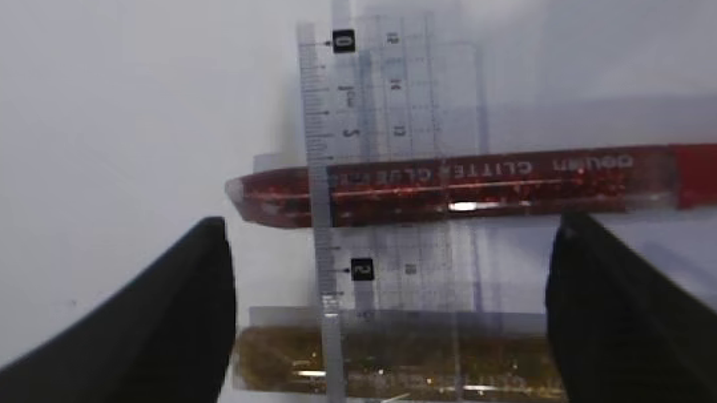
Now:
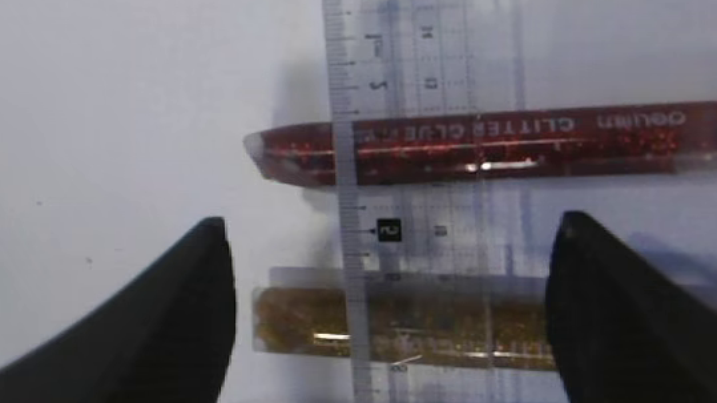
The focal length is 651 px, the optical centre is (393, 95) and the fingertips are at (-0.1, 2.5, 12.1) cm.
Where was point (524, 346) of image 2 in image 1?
[491, 379]
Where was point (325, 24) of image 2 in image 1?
[301, 77]
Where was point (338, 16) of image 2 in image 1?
[313, 69]
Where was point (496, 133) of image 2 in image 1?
[461, 176]
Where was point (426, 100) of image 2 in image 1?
[395, 146]
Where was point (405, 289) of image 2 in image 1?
[377, 326]
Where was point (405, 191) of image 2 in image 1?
[377, 232]
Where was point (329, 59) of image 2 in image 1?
[305, 108]
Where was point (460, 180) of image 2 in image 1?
[428, 220]
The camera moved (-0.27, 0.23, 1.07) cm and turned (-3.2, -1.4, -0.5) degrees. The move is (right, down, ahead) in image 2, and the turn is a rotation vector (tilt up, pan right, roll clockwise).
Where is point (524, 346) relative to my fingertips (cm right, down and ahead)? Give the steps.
Same point in image 1: (491, 379)
Lens distortion: small
Without the rotation = (491, 379) rotated by (3.2, 1.4, 0.5) degrees = (503, 339)
Shift in x = 503 - 524 = -21 px
Pixels from centre = 503 - 393 = 110 px
Depth = (focal length * move right - pixels from centre * move ahead) / shift = (651 * (-0.27) - 110 * 1.07) / (-21) = (-175.77 - 117.7) / (-21) = -293.47 / (-21) = 14.0 cm
Right of the camera = (x - centre x) * depth / focal length = (524 - 393) * 14.0 / 651 = 2.8 cm
Down from the camera = (y - centre y) * depth / focal length = (346 - 95) * 14.0 / 651 = 5.4 cm
Offset = (right, down, depth) - fingertips = (2.8, 5.4, 14.0) - (-0.1, 2.5, 12.1) = (2.9, 2.9, 1.9) cm
Between the fingers? no
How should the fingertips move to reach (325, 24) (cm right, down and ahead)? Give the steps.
Same point in image 1: (301, 77)
Lens distortion: small
Without the rotation = (301, 77) rotated by (3.2, 1.4, 0.5) degrees = (317, 40)
Shift in y = 40 - 24 = 16 px
Pixels from centre = 40 - 95 = -55 px
Depth = (focal length * move down - pixels from centre * move ahead) / shift = (651 * 0.23 - (-55) * 1.07) / 16 = (149.73 - (-58.85)) / 16 = 208.58 / 16 = 13.0 cm
Right of the camera = (x - centre x) * depth / focal length = (325 - 393) * 13.0 / 651 = -1.4 cm
Down from the camera = (y - centre y) * depth / focal length = (24 - 95) * 13.0 / 651 = -1.4 cm
Offset = (right, down, depth) - fingertips = (-1.4, -1.4, 13.0) - (-0.1, 2.5, 12.1) = (-1.3, -3.9, 0.9) cm
Between the fingers? no
